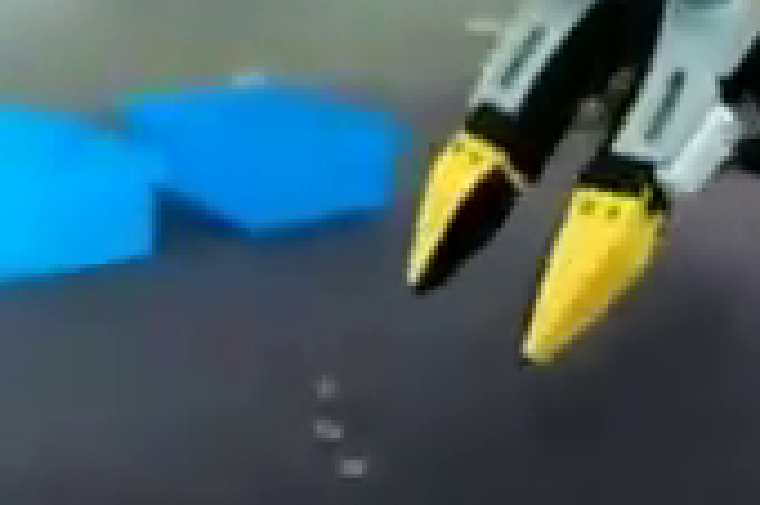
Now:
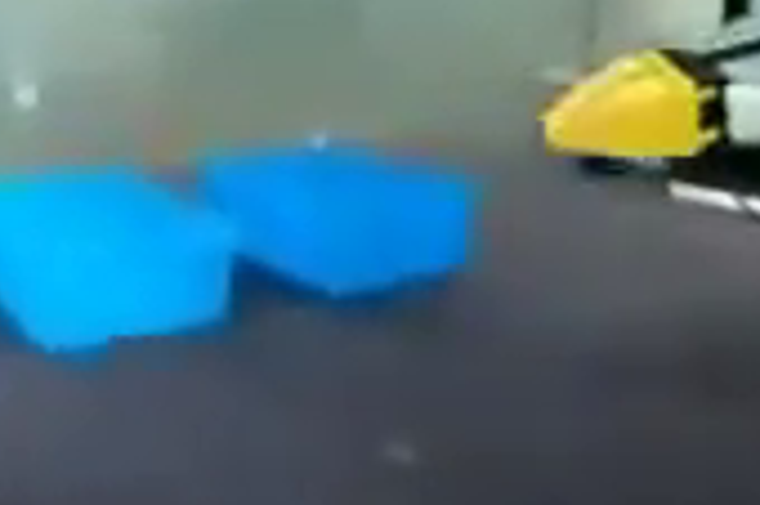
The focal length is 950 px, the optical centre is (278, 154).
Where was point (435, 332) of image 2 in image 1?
[365, 274]
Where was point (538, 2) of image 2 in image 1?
out of view
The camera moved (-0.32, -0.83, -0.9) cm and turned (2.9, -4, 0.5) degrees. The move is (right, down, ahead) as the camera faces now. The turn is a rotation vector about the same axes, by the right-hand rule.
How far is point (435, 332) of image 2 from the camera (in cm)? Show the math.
Same point in image 1: (365, 274)
Lens distortion: small
Without the rotation = (365, 274) rotated by (-2.9, 4, -0.5) degrees = (435, 323)
Disparity in y = 323 - 332 = -9 px, too small to triangulate
Estimated depth: about 49.7 cm
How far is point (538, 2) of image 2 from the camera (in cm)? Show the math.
Same point in image 1: out of view, so can't triangulate
Estimated depth: about 119.0 cm
